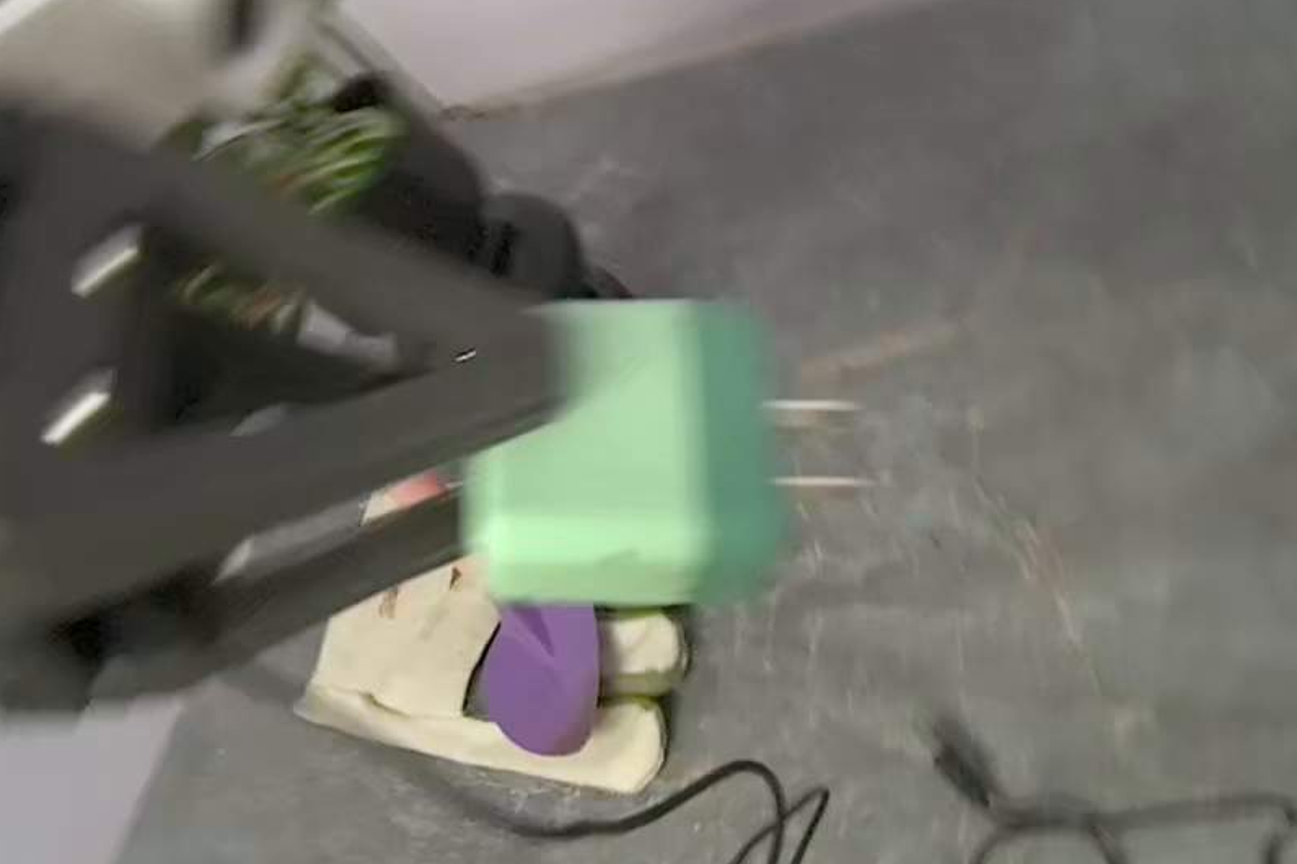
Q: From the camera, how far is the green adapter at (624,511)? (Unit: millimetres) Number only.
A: 148
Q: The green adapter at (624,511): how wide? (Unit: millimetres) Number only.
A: 42
